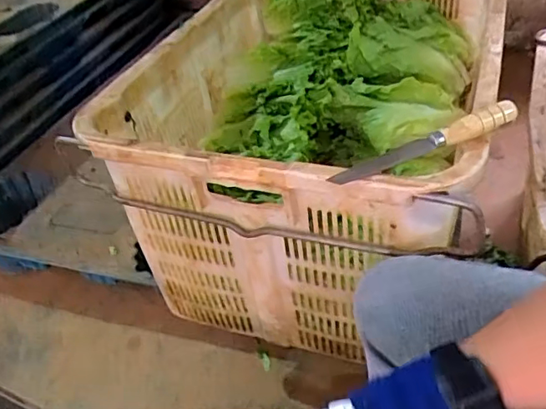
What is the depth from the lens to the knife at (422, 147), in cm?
53.3
